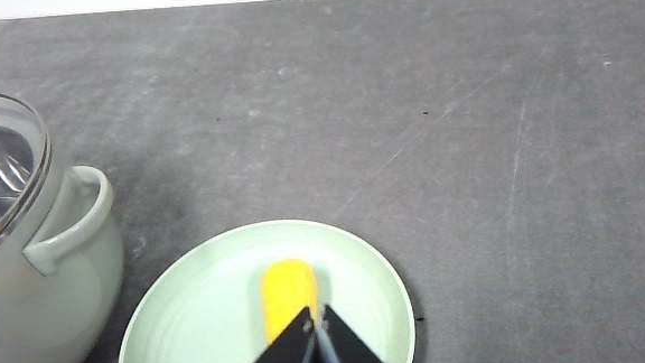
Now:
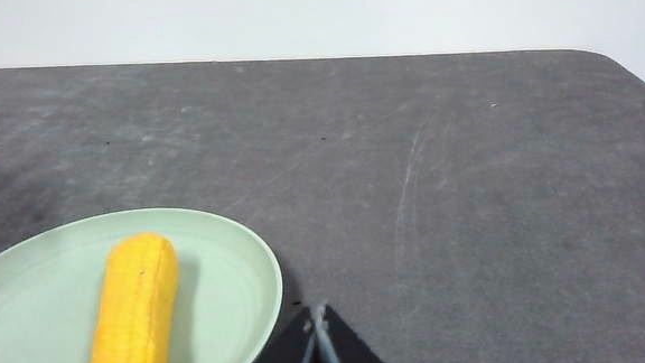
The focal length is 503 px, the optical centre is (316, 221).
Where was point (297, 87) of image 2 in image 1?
[391, 37]
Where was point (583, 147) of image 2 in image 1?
out of view
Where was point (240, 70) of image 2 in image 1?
[328, 10]
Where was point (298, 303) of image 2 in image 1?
[421, 319]
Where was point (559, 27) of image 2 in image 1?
out of view
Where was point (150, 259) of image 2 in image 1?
[299, 290]
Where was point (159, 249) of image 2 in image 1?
[304, 278]
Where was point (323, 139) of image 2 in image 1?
[425, 114]
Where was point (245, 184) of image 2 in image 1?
[356, 175]
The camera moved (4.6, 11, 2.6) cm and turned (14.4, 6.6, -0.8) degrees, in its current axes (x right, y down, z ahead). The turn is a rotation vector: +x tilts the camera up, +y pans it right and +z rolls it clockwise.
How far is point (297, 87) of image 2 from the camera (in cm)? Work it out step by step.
Match in image 1: (391, 37)
Lens distortion: small
Without the rotation = (391, 37) rotated by (-14.4, -6.6, 0.8) degrees = (331, 173)
Parallax in y = 173 − 87 = 86 px
Pixels from centre = 173 − 221 = -48 px
Depth = (focal length × move down − pixels from centre × move ahead) / parallax = (503 × 11 − (-48) × 2.6) / 86 = (5533 − (-124.8)) / 86 = 5657.8 / 86 = 65.8 cm
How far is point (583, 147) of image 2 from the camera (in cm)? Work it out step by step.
Match in image 1: out of view, so can't triangulate
Depth ≈ 47.3 cm
